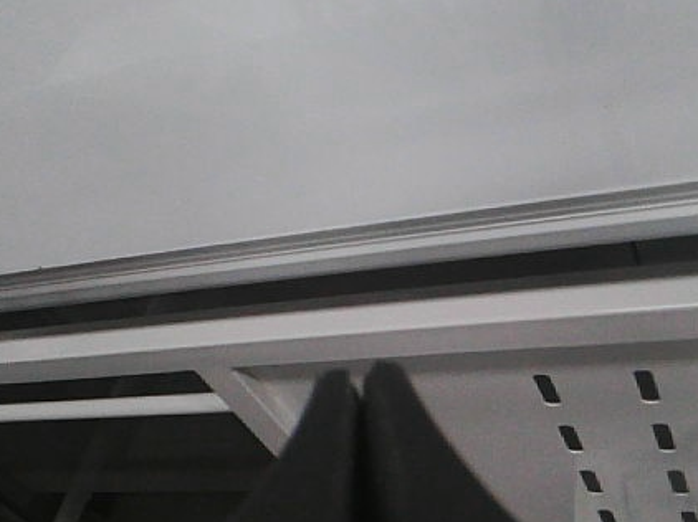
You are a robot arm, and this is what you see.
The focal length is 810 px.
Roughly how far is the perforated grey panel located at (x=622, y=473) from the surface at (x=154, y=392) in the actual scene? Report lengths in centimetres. It comes to 23.6 centimetres.
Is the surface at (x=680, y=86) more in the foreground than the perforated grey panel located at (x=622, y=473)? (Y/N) Y
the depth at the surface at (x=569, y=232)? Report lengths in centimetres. About 26.3 centimetres from the camera.
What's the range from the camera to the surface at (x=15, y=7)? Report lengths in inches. 9.4 inches, roughly.
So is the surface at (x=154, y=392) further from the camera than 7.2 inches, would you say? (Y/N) Y
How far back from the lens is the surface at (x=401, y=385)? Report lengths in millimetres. I'd say 104 millimetres.
